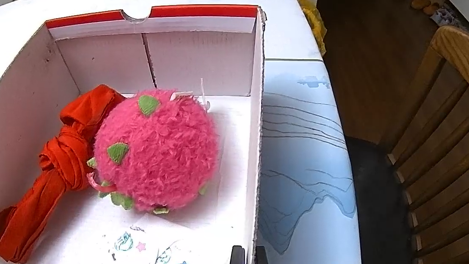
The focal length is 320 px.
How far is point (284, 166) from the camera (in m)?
0.272
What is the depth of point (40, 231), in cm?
21.4
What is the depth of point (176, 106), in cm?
21.2
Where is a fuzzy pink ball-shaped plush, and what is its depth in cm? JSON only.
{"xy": [155, 150], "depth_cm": 19.6}
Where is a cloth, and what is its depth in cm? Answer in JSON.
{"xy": [13, 231], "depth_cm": 19.1}
